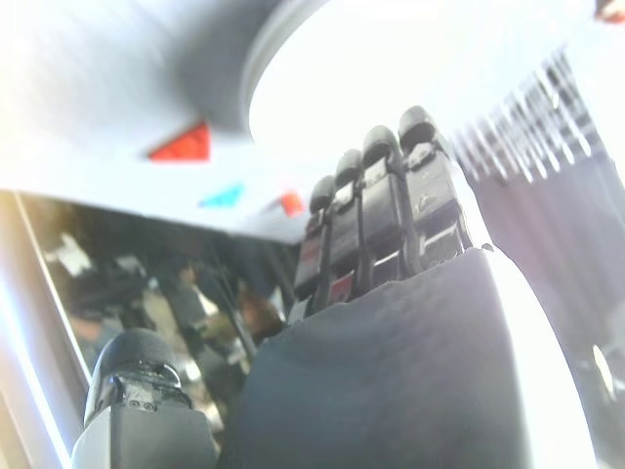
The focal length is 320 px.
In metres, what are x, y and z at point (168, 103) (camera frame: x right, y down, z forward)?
(-0.108, -0.096, 0.209)

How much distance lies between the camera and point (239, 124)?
272 mm

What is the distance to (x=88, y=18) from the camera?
0.452ft

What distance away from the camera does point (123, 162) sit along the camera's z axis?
24.2cm

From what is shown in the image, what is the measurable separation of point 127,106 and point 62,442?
1.327 feet

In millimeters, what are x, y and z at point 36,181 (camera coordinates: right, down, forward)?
(-198, -46, 209)

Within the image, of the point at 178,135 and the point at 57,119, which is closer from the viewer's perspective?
the point at 57,119

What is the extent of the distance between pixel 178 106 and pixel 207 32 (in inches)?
2.32

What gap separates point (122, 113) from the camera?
0.198 meters

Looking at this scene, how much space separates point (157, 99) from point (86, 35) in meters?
0.058

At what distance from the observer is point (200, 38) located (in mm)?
177

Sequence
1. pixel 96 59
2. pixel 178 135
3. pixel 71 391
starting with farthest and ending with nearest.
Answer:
pixel 71 391, pixel 178 135, pixel 96 59

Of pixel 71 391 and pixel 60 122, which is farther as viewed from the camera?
pixel 71 391

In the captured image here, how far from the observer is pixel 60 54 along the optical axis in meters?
0.145

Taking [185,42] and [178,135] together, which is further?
[178,135]

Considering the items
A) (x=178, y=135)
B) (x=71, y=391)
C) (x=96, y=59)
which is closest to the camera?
(x=96, y=59)

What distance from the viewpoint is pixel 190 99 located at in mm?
216

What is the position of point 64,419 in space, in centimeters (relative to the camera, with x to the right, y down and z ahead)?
(-32.8, 20.8, 38.2)

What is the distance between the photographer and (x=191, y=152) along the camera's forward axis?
0.260m

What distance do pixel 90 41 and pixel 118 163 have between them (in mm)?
109

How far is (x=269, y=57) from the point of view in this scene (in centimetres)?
16.7

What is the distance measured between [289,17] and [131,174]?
0.607 feet

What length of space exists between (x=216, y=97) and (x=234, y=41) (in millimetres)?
47
